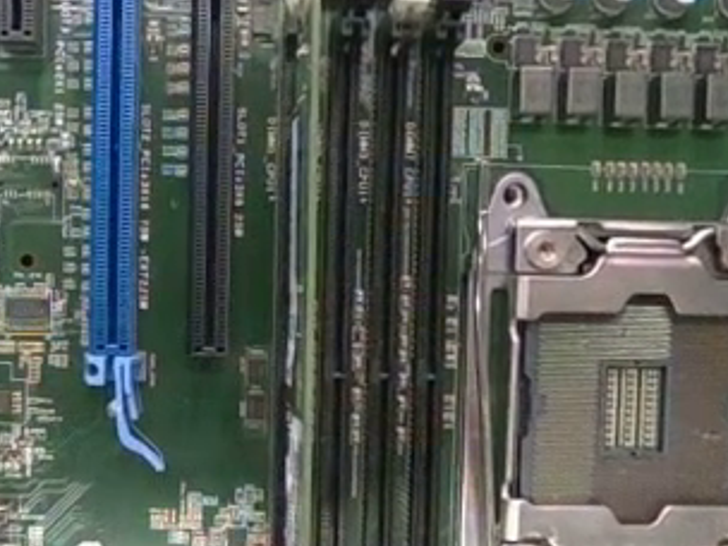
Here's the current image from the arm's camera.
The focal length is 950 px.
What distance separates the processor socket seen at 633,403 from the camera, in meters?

0.219 meters

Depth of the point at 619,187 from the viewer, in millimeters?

223 millimeters

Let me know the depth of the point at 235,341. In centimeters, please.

20.7 centimeters

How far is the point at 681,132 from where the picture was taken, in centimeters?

22.6 centimeters

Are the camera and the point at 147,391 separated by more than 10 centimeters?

yes

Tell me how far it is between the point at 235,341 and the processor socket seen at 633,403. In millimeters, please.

91 millimeters

